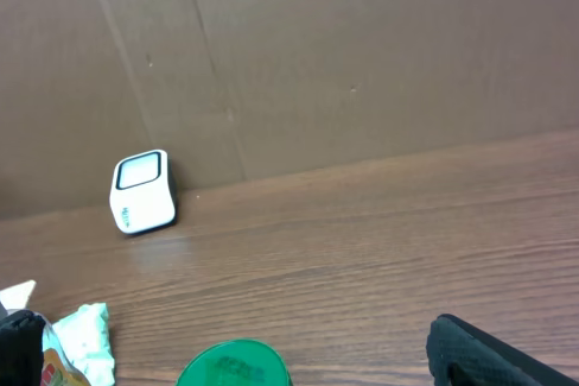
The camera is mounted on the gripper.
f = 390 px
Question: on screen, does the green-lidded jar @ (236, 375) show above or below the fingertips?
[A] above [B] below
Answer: [B]

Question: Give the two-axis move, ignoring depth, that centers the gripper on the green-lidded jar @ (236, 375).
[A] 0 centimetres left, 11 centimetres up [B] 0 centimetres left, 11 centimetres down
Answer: [B]

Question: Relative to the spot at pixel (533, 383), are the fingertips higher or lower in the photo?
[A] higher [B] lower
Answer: [A]

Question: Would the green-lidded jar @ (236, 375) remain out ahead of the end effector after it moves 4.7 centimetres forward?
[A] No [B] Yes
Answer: [B]

